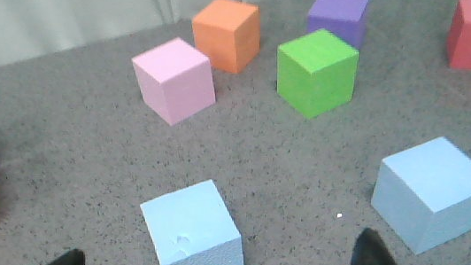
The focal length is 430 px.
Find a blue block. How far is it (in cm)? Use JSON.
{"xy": [433, 194], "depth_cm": 31.9}
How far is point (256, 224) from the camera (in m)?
0.385
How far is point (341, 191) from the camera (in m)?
0.401
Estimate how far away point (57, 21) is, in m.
0.585
